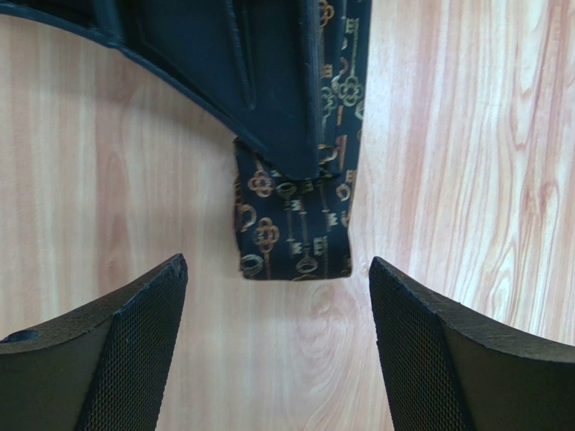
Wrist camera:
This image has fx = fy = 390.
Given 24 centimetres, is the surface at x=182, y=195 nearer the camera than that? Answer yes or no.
Yes.
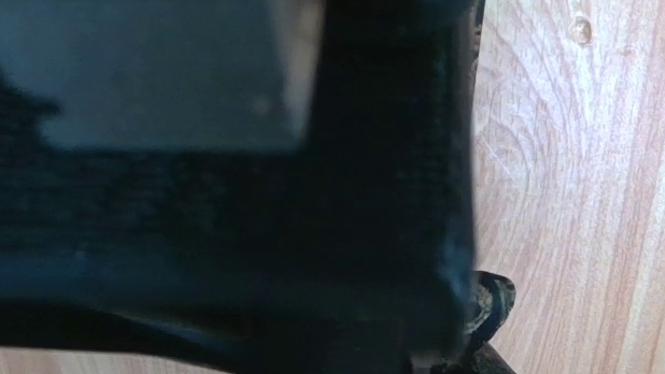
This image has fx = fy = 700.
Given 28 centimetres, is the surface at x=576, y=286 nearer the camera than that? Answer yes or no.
Yes.
